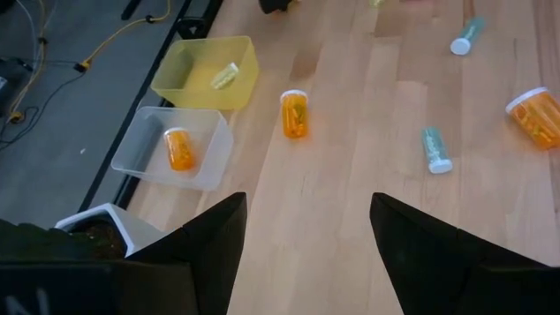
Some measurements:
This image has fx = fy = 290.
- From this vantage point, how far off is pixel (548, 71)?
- about 39.9 centimetres
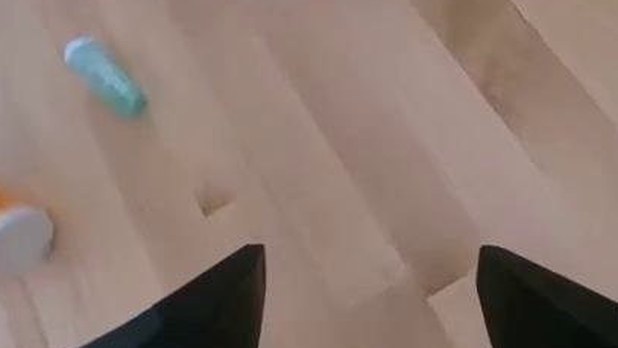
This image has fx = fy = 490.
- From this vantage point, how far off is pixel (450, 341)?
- about 27.1 centimetres
